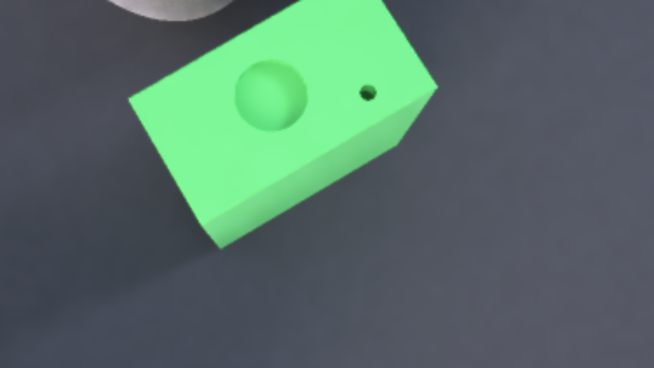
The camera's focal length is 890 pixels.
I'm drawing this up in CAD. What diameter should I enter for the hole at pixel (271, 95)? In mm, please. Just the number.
18
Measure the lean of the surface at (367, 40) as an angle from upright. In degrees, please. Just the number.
90
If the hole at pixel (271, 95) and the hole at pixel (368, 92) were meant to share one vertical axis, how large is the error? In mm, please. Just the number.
24
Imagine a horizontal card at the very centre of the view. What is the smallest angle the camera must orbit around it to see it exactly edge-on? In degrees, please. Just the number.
81
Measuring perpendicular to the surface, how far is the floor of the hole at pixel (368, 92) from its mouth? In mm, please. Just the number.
7
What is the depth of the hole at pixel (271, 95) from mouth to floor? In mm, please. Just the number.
3
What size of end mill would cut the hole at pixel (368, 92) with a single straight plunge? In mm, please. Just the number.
4
